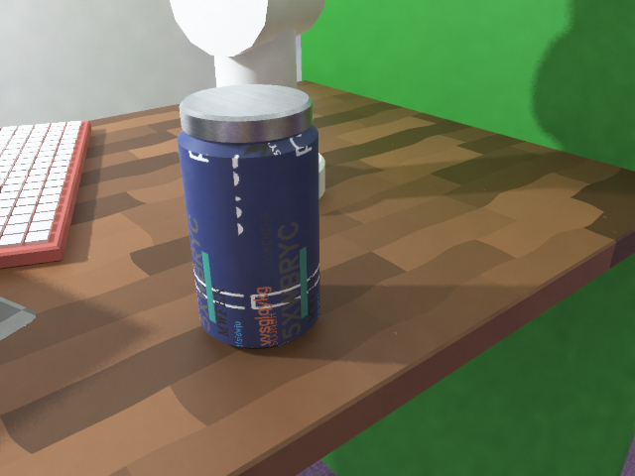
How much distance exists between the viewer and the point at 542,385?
0.801 meters

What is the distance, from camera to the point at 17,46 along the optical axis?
915 millimetres

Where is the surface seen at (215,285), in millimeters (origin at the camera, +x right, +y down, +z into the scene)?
(-59, 27, 334)

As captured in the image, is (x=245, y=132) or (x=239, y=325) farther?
(x=239, y=325)

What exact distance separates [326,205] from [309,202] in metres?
0.220

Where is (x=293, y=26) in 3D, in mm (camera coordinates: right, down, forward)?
(-21, -180, 489)

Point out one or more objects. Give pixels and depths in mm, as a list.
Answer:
- jar (252, 211): 306 mm

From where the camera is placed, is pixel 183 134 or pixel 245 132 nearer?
pixel 245 132

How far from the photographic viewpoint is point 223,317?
0.343 m

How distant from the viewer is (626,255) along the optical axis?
0.504 meters

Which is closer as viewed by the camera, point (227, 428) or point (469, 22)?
point (227, 428)

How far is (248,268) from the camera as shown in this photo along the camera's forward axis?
0.322 m

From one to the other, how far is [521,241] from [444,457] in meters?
0.673

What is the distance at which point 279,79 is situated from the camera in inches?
19.41

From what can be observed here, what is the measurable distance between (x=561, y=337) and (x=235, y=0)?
22.97 inches

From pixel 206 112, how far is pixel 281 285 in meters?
0.105

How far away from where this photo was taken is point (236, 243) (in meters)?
0.315

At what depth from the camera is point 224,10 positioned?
448 mm
